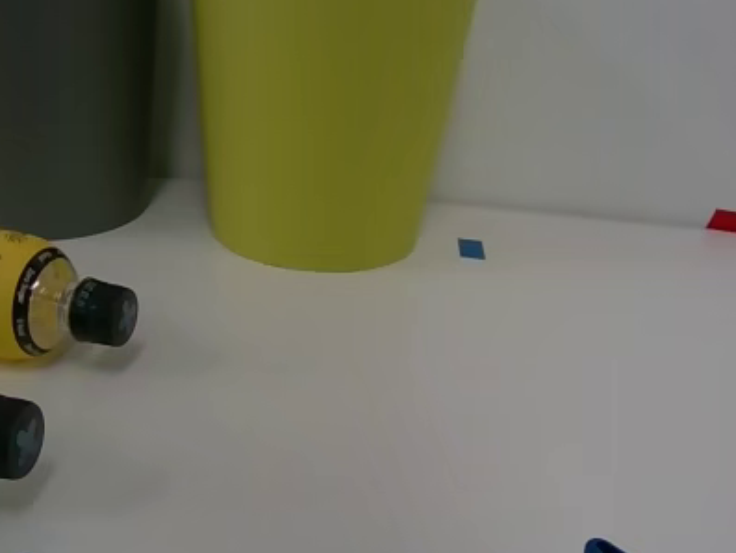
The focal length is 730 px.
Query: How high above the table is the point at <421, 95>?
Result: 119 millimeters.
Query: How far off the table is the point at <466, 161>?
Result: 38 millimeters.
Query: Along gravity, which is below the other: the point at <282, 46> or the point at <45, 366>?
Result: The point at <45, 366>.
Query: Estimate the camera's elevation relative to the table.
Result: 206 millimeters.
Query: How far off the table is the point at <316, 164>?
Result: 75 millimeters.
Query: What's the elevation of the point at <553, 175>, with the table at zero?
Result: 33 millimeters.
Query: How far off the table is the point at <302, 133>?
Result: 94 millimeters.
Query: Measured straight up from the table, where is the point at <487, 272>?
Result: 0 millimeters.
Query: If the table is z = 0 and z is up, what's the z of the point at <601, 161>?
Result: 50 millimeters.
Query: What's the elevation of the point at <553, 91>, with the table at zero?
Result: 103 millimeters.
